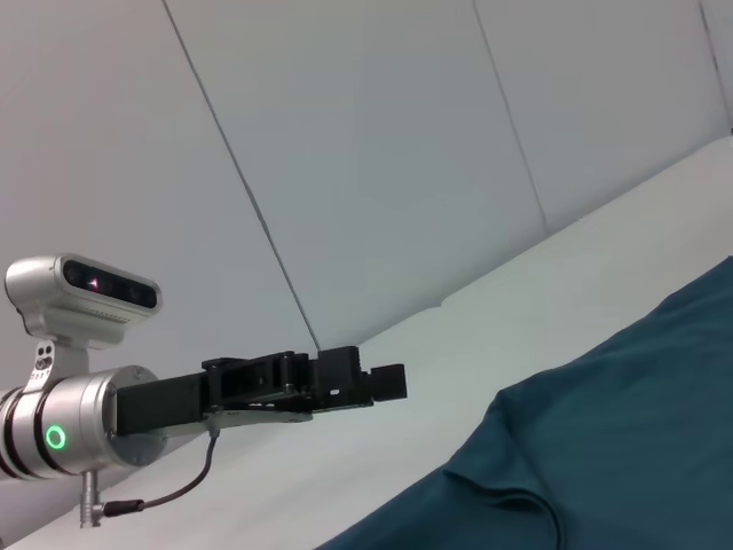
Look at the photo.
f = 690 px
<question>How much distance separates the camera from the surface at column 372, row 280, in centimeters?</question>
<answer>I'd say 89.8 centimeters.</answer>
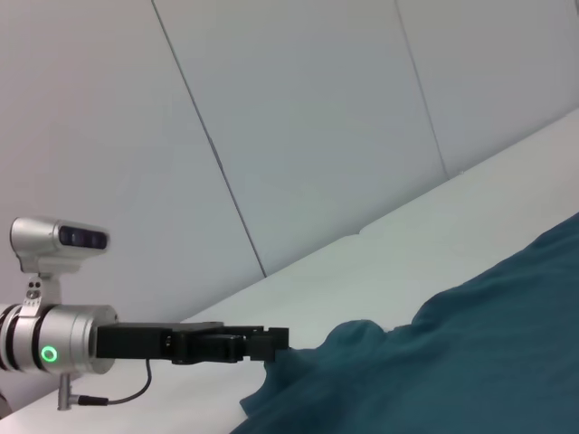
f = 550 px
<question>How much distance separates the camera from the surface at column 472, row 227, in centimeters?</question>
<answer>I'd say 73.3 centimeters.</answer>
